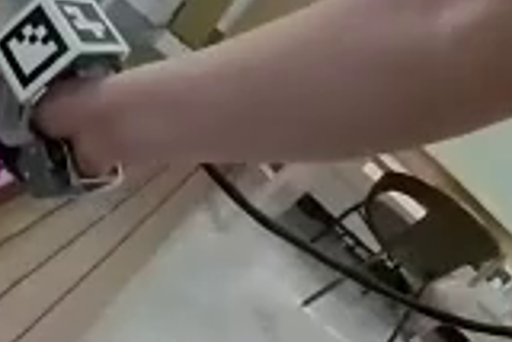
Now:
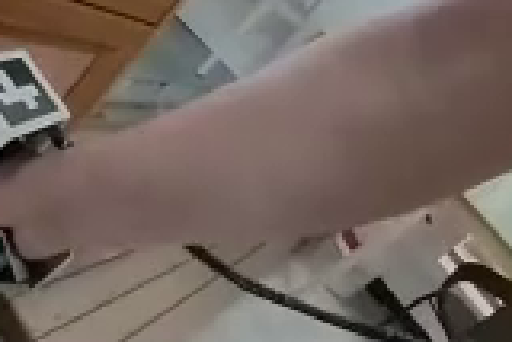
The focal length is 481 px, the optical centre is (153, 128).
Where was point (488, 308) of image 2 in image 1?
[416, 213]
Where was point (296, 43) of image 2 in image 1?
out of view
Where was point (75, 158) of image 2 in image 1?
moved
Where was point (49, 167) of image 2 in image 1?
moved
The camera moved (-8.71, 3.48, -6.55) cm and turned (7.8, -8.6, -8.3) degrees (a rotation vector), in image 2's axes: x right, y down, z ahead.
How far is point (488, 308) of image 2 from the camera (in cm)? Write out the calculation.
In image 1: (416, 213)
Lens distortion: too large to triangulate
Depth by eye ≈ 166.5 cm
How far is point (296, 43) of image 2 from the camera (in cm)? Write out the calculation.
In image 1: out of view, so can't triangulate
Depth by eye ≈ 245.0 cm
